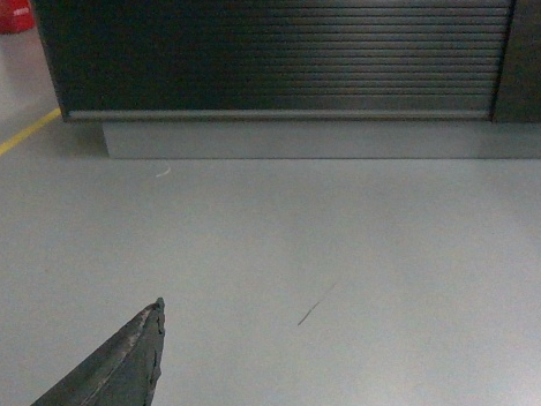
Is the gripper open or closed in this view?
Can't tell from this view
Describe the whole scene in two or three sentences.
A smooth, pale grey floor fills most of the view, with a couple of small marks on it. Along the top is a dark, horizontally ribbed surface above a grey base, with a yellow line and a bit of something red off to the left. A dark, pointed, rough-edged shape pokes in at the lower left.
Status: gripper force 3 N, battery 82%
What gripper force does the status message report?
3 N
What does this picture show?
It shows a mostly empty grey floor in front of a dark, horizontally ribbed surface, with a dark pointed shape at the lower left.
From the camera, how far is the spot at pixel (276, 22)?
1.30 m.
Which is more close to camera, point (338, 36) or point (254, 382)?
Point (254, 382).
